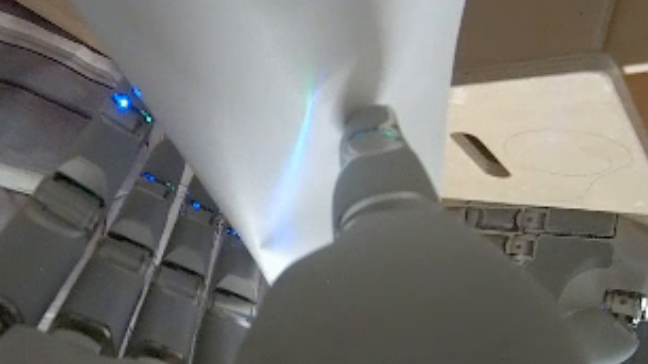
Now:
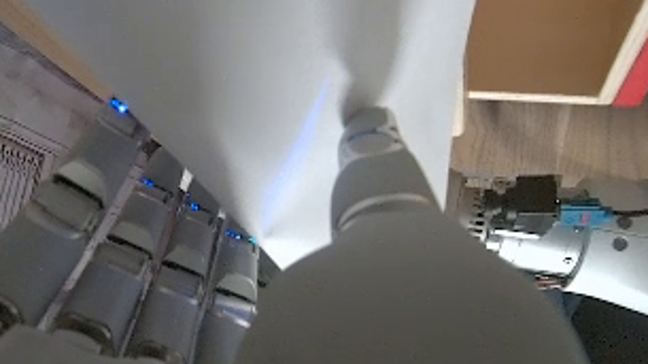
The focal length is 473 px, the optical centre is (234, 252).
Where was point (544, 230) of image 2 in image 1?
out of view
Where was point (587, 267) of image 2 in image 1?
out of view
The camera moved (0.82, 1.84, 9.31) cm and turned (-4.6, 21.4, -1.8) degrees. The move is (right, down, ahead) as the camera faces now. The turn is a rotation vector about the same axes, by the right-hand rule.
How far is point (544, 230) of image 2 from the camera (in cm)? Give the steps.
Match in image 1: out of view, so can't triangulate
Estimated depth ≈ 32.4 cm
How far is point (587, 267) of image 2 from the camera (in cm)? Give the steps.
Match in image 1: out of view, so can't triangulate
Estimated depth ≈ 33.1 cm
